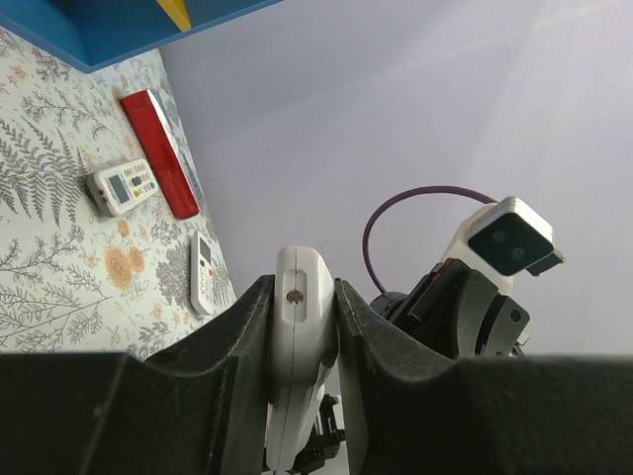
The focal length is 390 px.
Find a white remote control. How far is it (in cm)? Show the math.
Position in the image: (120, 187)
Opposite edges: (113, 166), (134, 207)
Size in pixels = √((134 - 113)² + (207 - 166)²) = 46 px
True size ≈ 4.8 cm
Depth = focal length · true size / size in pixels = 390 · 4.8 / 46 = 40.7 cm
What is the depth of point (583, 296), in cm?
75.5
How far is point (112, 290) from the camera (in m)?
0.38
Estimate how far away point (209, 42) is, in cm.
83.1
